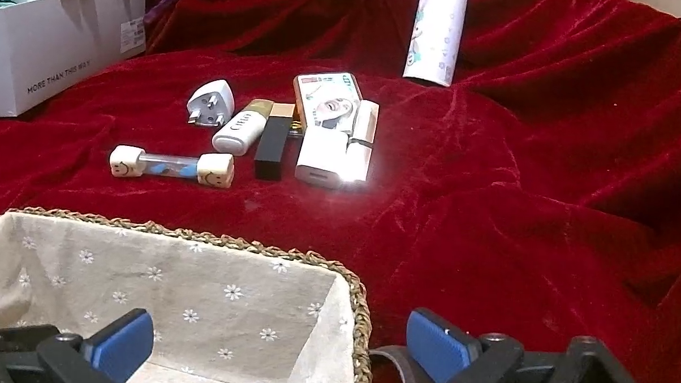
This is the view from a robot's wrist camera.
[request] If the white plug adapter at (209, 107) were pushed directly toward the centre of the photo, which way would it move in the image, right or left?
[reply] right
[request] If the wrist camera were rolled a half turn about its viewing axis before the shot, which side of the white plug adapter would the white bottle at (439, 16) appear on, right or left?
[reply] left
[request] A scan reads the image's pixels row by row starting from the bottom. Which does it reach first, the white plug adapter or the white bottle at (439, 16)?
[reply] the white plug adapter
